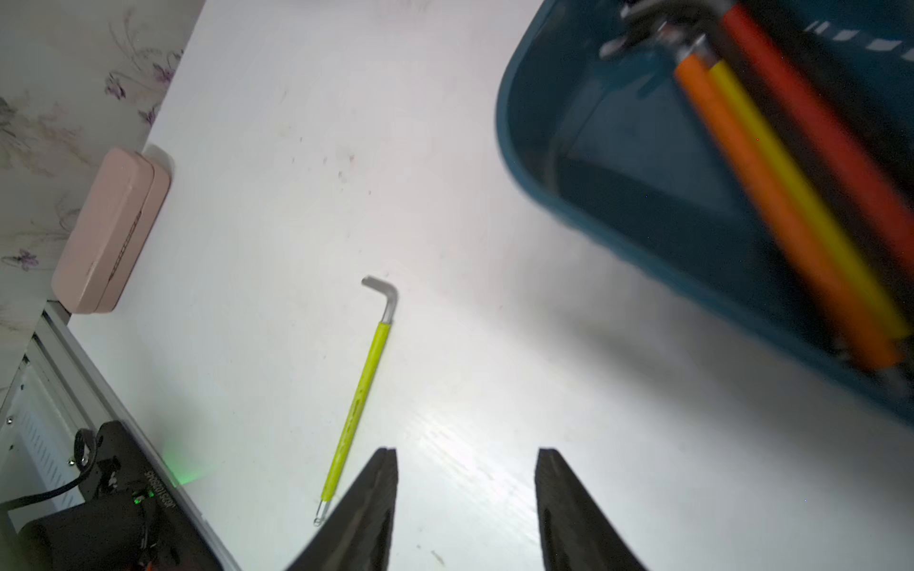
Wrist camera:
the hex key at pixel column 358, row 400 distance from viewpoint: 22.2 cm
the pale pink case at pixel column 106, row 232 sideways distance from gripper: 35.2 cm to the left
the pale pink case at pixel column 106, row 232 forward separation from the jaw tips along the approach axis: 24.1 cm
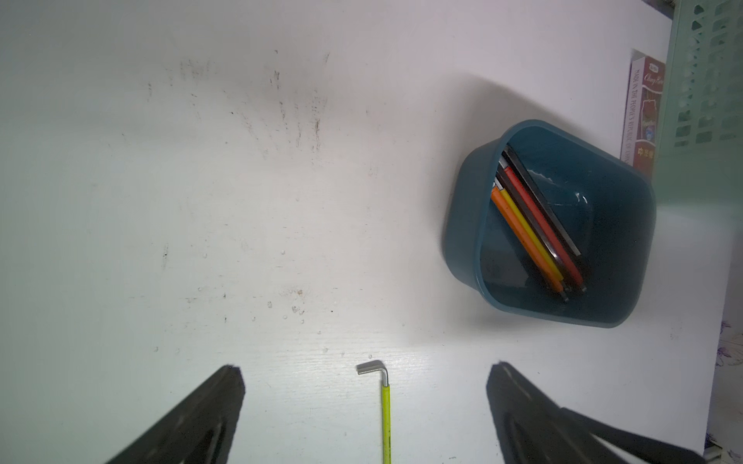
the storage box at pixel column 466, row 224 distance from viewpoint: 24.3 cm
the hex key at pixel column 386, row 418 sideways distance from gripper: 2.0 cm to the right
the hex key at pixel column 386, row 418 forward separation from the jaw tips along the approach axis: 9.7 cm
